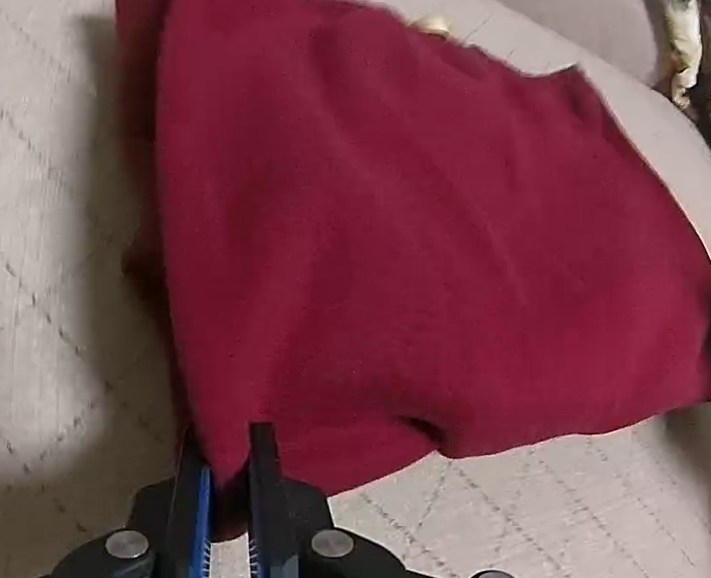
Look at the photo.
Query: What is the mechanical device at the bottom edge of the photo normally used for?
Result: It is normally used for gripping and holding things.
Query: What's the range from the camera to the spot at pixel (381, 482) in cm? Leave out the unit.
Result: 16.3
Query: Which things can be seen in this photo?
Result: A dark red cloth item, a black gripper with some blue on it, a pale surface with a diamond line pattern, and a partly visible cream-coloured object in the top right corner are in view.
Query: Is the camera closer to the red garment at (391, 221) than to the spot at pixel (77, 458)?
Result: No
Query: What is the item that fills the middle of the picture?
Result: It is a piece of dark red fabric, possibly a garment.
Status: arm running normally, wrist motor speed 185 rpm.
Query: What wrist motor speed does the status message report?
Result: The status message reports a wrist motor speed of 185 rpm.
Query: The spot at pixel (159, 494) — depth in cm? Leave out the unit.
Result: 9.0
